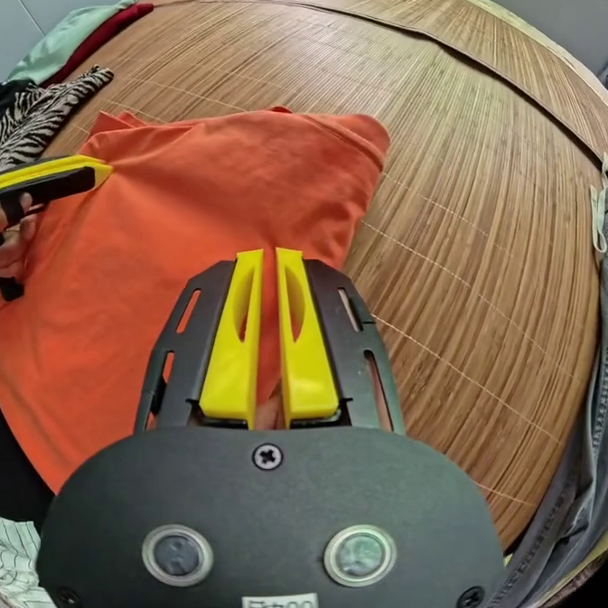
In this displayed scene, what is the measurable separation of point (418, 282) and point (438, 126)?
17.1cm

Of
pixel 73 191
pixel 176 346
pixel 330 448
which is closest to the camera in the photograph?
pixel 330 448

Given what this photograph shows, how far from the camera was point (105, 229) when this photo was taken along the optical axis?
15.9 cm

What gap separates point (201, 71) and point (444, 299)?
36.4 cm

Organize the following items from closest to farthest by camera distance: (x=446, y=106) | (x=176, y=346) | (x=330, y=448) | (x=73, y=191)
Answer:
1. (x=330, y=448)
2. (x=176, y=346)
3. (x=73, y=191)
4. (x=446, y=106)

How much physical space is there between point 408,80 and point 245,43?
227mm

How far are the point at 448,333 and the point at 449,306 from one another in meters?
0.019

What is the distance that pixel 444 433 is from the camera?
15.5cm

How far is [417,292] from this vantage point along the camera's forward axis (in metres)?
0.170

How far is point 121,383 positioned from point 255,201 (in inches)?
6.25

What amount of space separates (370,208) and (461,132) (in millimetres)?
154

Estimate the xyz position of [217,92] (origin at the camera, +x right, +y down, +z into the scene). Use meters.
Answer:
(-0.090, -0.228, 0.199)

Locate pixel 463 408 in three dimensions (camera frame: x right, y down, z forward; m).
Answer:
(0.116, 0.079, 0.157)

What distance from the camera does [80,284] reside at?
0.151 meters

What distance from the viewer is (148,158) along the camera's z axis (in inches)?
6.61

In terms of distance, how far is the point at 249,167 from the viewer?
161 millimetres

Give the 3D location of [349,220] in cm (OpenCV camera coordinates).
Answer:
(2.9, -5.0, 14.8)

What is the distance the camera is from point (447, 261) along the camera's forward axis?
173 millimetres

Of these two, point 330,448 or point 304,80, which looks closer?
point 330,448

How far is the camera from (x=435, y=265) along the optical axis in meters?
0.173

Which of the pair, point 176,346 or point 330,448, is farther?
point 176,346

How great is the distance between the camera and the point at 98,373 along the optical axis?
141 mm
